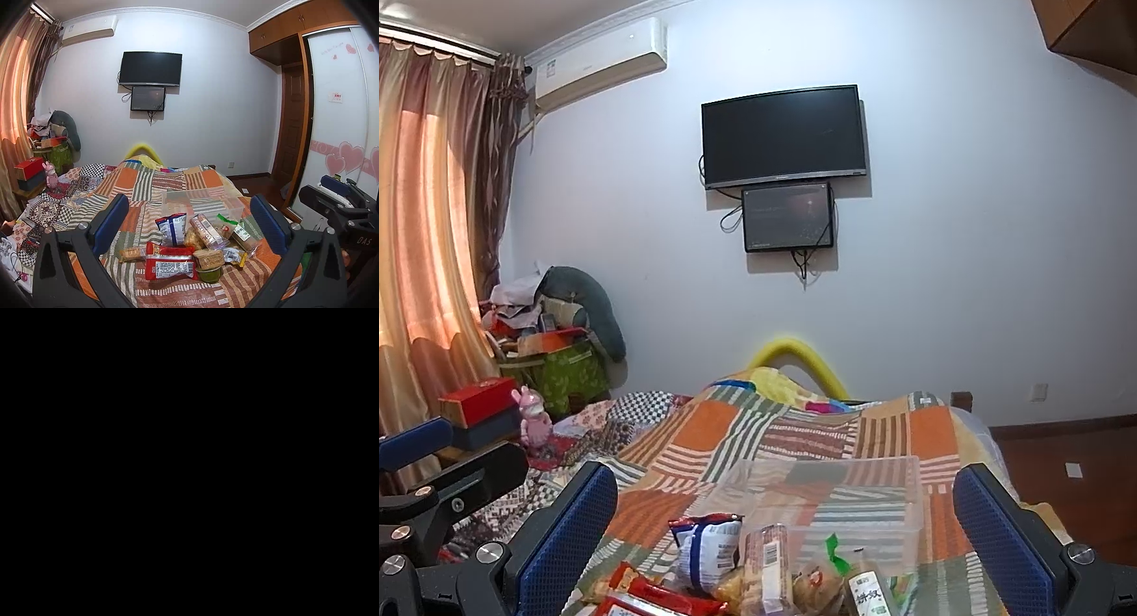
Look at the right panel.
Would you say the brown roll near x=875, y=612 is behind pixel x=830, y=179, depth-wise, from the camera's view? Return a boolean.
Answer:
false
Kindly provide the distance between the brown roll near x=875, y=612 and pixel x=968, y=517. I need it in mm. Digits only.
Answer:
248
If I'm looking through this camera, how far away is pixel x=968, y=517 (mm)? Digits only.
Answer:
91
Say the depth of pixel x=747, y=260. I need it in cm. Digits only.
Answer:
184.5
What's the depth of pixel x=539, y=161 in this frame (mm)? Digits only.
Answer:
2060
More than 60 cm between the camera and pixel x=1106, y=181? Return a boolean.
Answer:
true
